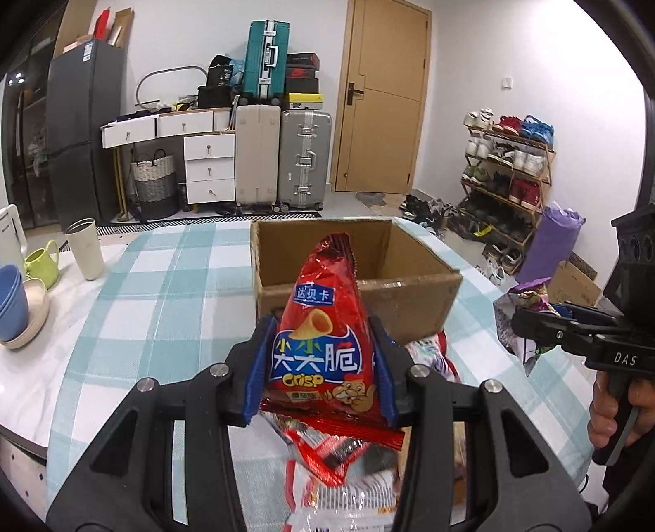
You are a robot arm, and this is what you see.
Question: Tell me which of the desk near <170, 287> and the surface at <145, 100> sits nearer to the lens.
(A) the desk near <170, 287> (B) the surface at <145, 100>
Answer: (A)

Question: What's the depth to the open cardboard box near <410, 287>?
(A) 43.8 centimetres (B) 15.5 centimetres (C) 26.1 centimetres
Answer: (C)

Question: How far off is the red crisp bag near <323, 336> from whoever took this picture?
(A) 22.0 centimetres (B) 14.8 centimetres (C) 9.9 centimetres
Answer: (C)

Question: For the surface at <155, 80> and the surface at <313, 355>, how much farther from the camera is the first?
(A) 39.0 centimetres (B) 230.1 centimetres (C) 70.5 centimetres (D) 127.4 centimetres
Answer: (D)

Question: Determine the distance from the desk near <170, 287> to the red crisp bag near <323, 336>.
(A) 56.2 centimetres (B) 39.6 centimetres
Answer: (B)

